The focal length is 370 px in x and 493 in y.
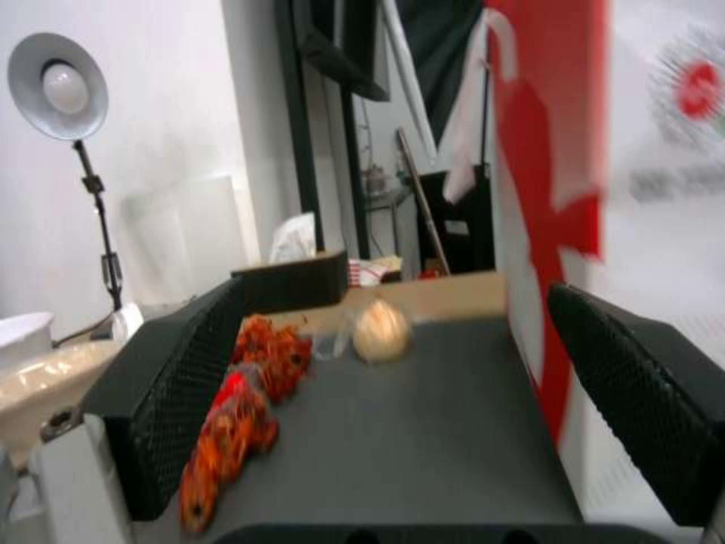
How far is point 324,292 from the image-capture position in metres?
0.758

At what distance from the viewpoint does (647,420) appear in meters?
0.082

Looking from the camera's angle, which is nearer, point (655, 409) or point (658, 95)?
point (655, 409)

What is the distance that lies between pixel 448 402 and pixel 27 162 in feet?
3.935

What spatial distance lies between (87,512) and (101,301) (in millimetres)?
1171

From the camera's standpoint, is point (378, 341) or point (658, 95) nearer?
point (658, 95)

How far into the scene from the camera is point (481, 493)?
0.256 meters

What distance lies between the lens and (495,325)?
1.622 ft

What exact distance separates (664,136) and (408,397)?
10.91 inches

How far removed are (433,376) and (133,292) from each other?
90.2 cm

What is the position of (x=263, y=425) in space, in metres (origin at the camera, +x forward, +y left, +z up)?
(0.366, 0.100, -0.116)

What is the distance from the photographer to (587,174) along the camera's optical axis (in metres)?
0.184

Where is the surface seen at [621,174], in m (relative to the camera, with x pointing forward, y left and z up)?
(0.177, -0.125, 0.035)

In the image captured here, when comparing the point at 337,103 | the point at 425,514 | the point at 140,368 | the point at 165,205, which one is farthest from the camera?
the point at 337,103

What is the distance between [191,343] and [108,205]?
1.073 meters

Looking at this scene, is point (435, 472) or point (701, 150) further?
point (435, 472)

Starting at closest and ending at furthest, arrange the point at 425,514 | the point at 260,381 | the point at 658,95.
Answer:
the point at 658,95, the point at 425,514, the point at 260,381

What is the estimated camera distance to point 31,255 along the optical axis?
1.031m

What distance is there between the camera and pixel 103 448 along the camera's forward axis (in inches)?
2.53

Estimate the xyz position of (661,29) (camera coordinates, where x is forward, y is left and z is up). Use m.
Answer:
(0.165, -0.134, 0.082)

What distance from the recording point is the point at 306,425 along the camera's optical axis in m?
0.381

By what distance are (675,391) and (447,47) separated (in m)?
1.497

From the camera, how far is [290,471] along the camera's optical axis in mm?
322
